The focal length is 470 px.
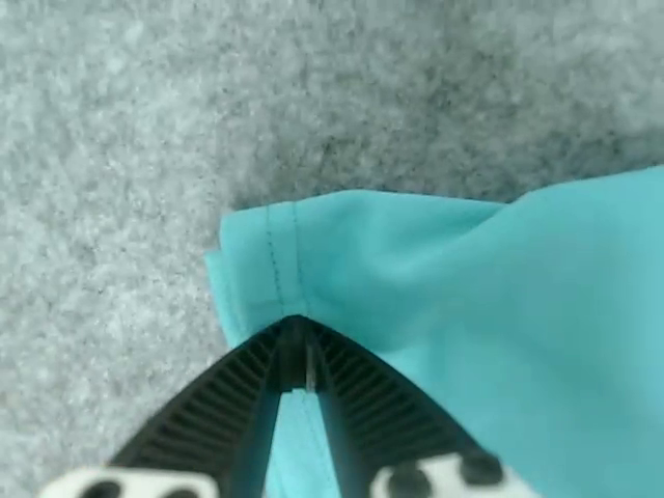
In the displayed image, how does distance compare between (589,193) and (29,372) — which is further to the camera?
(29,372)

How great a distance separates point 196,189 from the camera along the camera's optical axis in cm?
12.1

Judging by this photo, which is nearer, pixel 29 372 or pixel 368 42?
pixel 368 42

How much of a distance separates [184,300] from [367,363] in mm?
54

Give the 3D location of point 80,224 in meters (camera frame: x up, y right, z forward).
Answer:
(0.007, -0.066, 0.124)

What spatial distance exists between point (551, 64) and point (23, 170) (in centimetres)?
13.5

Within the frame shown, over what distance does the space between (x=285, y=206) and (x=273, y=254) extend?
1.2cm

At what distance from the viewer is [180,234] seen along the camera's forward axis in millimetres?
124

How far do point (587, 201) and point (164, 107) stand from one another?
0.104m

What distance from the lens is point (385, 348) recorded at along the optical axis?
4.76 inches

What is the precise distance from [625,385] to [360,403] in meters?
0.070

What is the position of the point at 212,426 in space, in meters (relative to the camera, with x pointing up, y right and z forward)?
(-0.033, -0.022, 0.088)

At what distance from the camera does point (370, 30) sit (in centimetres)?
11.2

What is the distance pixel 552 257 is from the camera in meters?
0.112

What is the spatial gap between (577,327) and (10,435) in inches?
6.27

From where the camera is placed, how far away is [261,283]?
118mm

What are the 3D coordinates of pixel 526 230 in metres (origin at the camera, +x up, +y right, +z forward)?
(0.005, 0.046, 0.111)

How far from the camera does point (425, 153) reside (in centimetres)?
11.7

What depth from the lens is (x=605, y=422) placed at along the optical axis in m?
0.118

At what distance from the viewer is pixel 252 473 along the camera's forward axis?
8.8 centimetres
